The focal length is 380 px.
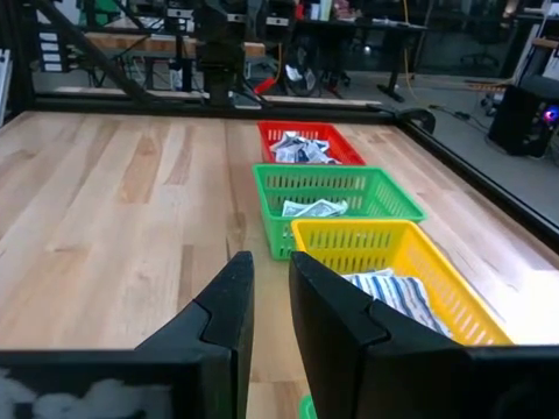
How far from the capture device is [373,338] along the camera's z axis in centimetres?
6.3

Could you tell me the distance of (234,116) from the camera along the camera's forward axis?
73.9 centimetres

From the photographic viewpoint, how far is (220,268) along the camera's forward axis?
35.4cm

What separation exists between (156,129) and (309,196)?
1.109 feet

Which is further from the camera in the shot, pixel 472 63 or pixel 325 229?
pixel 472 63

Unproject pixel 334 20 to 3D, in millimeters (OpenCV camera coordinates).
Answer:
(532, -1844, 3749)

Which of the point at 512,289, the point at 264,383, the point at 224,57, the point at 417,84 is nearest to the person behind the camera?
the point at 264,383

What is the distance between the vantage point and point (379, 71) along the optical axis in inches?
179.88

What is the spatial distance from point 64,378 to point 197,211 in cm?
40.7

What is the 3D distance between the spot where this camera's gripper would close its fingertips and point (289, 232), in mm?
236

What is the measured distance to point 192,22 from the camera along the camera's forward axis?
53.0cm

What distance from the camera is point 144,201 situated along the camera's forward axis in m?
0.44

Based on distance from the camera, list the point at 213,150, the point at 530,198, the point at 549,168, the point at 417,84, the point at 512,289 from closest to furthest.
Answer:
the point at 512,289 → the point at 213,150 → the point at 530,198 → the point at 549,168 → the point at 417,84

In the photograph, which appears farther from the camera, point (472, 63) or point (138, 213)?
point (472, 63)

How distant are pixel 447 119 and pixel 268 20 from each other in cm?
377.8

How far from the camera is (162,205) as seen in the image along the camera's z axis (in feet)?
1.42

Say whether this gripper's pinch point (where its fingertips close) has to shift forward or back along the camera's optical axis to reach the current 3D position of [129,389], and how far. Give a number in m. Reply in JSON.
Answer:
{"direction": "back", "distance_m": 0.075}

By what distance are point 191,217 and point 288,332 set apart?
18.4 cm

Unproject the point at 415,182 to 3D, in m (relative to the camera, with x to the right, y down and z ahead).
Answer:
(0.194, -0.040, 0.568)

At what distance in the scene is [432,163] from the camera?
637mm

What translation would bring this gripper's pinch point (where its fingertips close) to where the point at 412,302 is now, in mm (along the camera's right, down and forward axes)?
(101, 52, 191)

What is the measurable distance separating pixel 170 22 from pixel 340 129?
14.36 inches

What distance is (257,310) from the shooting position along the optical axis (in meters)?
0.32

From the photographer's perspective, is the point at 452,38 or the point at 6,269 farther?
the point at 452,38

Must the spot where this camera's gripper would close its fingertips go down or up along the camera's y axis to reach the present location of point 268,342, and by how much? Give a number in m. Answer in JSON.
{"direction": "down", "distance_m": 0.083}

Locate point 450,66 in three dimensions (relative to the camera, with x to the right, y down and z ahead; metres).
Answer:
(2.006, -1.689, 4.673)

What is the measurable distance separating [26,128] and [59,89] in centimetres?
19.1
